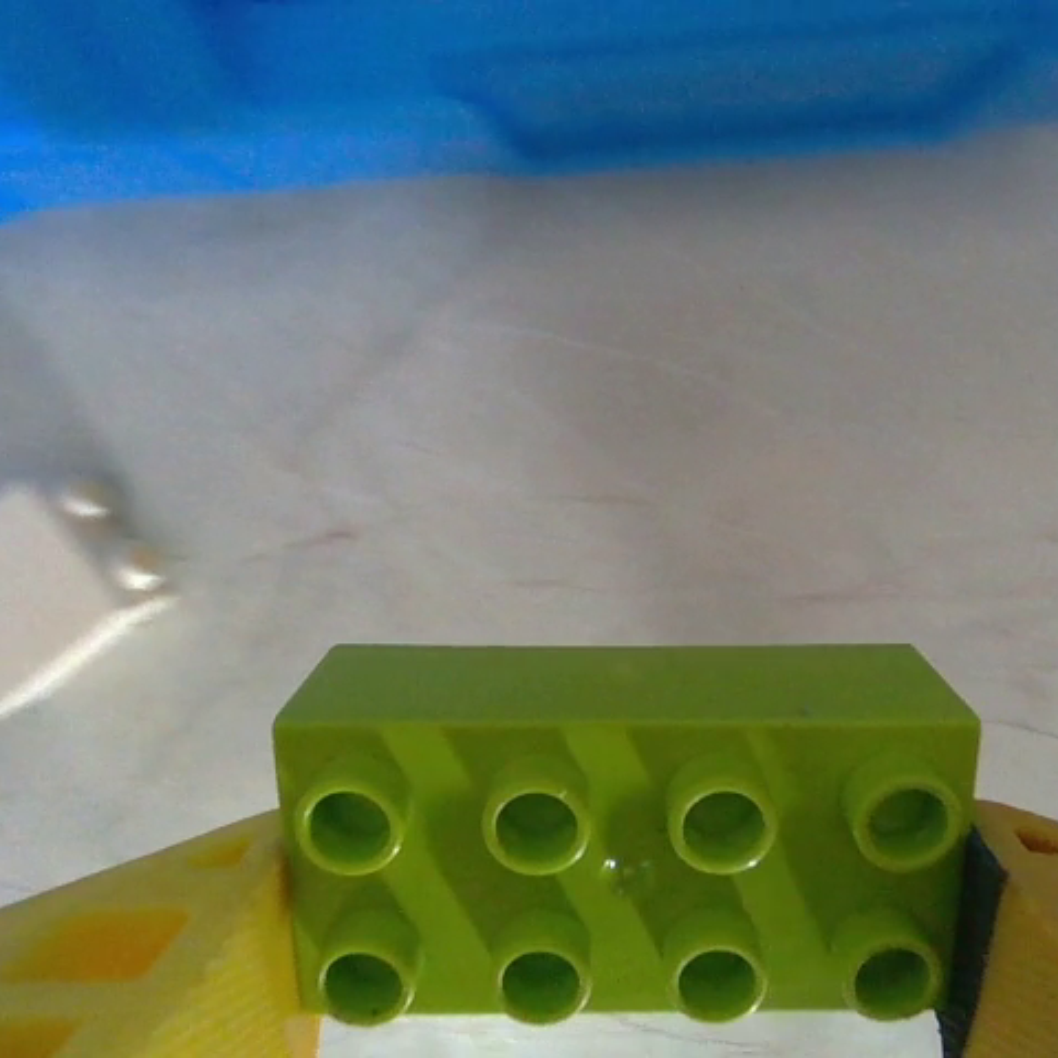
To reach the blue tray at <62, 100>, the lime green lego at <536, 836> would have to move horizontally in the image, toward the left.
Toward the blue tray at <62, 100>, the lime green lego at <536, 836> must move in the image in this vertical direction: up.
